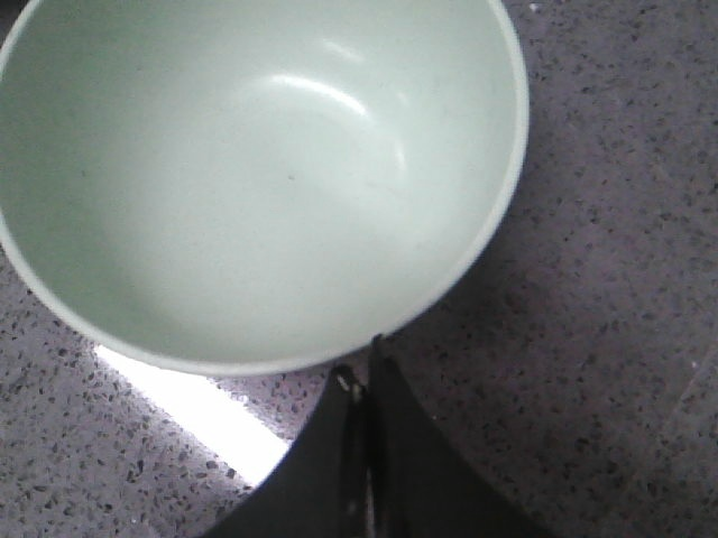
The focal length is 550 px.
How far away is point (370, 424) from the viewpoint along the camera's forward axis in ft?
0.315

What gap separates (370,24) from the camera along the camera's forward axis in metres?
0.170

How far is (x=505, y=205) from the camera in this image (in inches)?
4.89

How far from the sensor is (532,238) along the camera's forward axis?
0.600 feet

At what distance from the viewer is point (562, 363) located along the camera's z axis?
0.564ft

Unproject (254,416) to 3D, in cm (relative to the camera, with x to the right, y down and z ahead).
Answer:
(-3.2, 5.0, 17.2)

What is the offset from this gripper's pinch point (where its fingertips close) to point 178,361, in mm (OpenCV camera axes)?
(-42, -9, 6)

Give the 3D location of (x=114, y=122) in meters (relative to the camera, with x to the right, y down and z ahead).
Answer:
(-0.074, -0.041, 0.171)

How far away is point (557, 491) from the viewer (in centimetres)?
16.3

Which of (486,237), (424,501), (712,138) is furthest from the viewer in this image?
(712,138)

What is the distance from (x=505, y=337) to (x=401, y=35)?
3.88 inches

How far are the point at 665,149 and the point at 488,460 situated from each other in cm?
11.9

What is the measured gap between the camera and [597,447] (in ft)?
0.542

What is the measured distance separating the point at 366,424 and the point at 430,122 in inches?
4.22

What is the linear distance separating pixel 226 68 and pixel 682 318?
0.169 meters

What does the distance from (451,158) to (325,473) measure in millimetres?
112

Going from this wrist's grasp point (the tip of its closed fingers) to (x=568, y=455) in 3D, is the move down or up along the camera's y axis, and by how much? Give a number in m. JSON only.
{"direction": "down", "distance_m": 0.027}

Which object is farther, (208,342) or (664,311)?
(664,311)

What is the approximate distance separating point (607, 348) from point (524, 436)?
0.125ft

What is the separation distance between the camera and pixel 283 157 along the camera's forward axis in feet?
0.625

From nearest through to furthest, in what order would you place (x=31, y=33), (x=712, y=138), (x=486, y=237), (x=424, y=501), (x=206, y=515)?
(x=424, y=501), (x=486, y=237), (x=31, y=33), (x=206, y=515), (x=712, y=138)

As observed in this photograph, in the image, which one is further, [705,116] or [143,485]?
[705,116]

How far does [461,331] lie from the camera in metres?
0.176

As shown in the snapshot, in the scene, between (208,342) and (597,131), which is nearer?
(208,342)

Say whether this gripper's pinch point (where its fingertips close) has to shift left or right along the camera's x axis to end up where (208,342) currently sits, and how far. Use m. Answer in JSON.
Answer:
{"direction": "left", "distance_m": 0.042}

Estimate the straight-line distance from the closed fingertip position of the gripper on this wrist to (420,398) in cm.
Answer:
5.9

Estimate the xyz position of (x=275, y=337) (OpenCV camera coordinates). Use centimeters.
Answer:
(-2.2, 2.3, 15.4)
